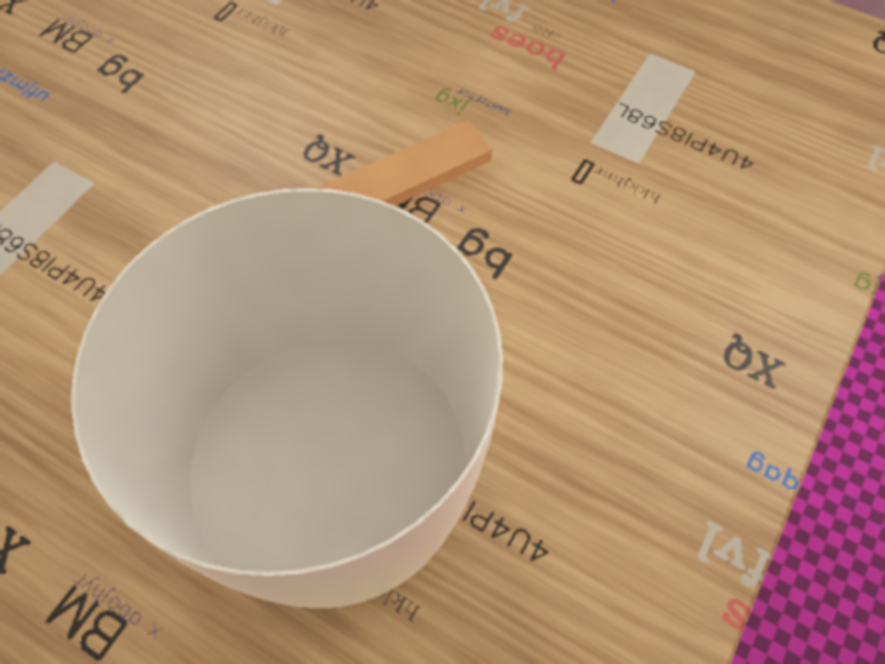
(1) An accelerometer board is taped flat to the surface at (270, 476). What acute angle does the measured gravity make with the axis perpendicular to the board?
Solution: 0 deg
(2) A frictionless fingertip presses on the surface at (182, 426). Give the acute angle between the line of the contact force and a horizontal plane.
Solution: 7 deg
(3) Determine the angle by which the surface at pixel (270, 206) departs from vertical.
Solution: 1 deg
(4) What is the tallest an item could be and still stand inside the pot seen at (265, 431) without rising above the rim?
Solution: 4.3 inches
